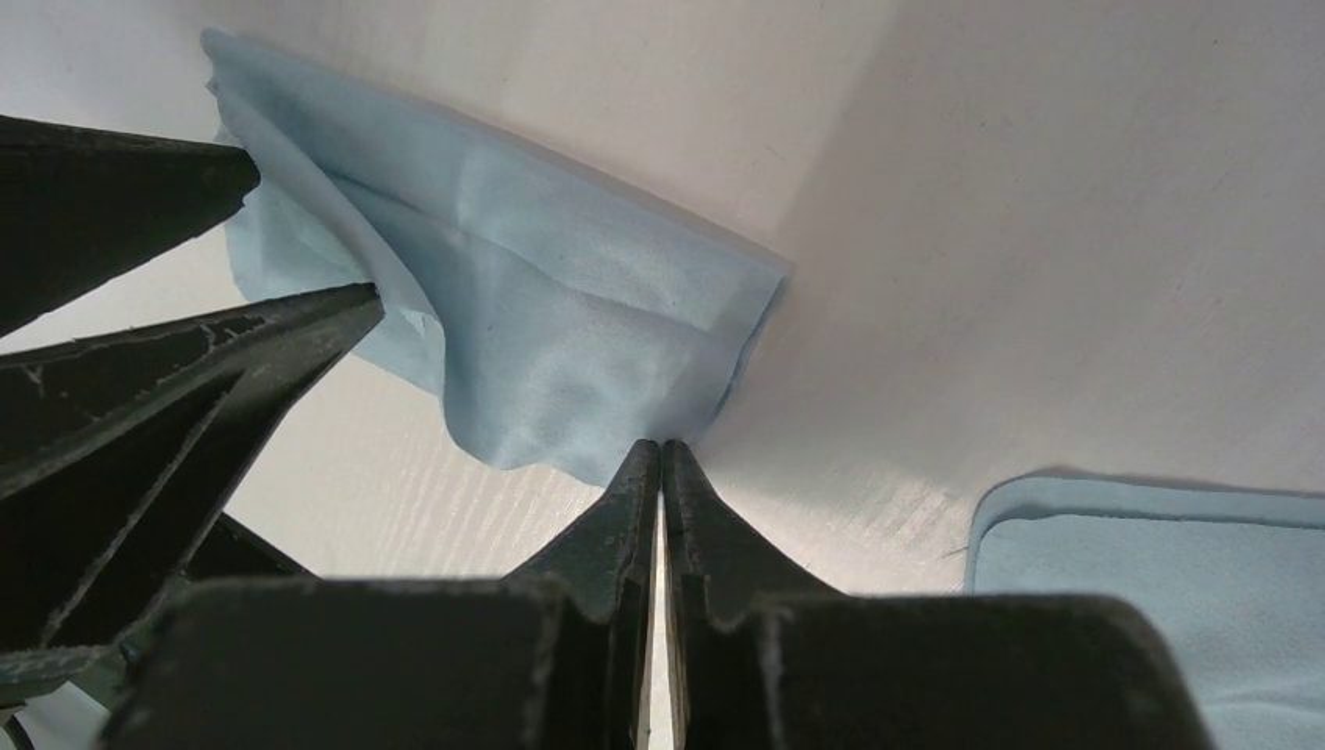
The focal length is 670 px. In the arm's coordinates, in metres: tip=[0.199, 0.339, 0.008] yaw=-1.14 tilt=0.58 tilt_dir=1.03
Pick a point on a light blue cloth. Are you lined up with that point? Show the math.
Light blue cloth: pixel (577, 305)
Spot straight below the gripper: (660, 451)
Gap right in the image ≈ -0.018 m
Gap up in the image ≈ 0.033 m
Image right, in the arm's axes = (cos(yaw), sin(yaw)) = (cos(-1.14), sin(-1.14)) = (0.418, -0.909)
Image up, in the arm's axes = (-sin(yaw), cos(yaw)) = (0.909, 0.418)
Move = gap right × image right + gap up × image up = -0.018 × (0.418, -0.909) + 0.033 × (0.909, 0.418) = (0.022, 0.030) m
New position = tip + move = (0.199, 0.339) + (0.022, 0.030) = (0.221, 0.369) m
Length of the move = √(0.022² + 0.030²) = 0.037 m
Lined up (within 0.02 m)? 0.037 ≥ 0.02, so no
